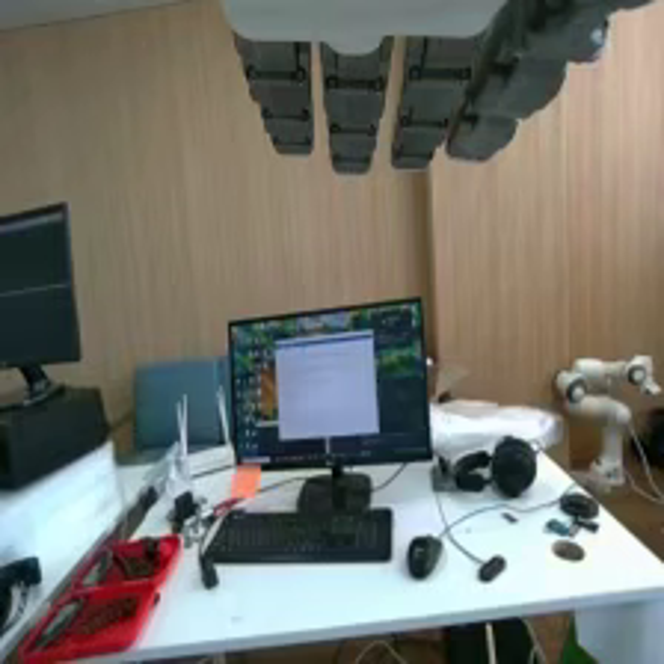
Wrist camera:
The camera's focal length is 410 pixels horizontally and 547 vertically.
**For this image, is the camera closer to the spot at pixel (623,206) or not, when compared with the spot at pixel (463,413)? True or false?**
False

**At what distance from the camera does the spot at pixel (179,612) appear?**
81.4cm

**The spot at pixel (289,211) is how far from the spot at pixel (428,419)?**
191.3cm

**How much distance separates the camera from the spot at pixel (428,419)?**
105.8cm

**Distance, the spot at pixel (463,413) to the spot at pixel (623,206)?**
215.0cm

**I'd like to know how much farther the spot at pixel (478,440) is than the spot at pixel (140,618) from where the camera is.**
35.4cm

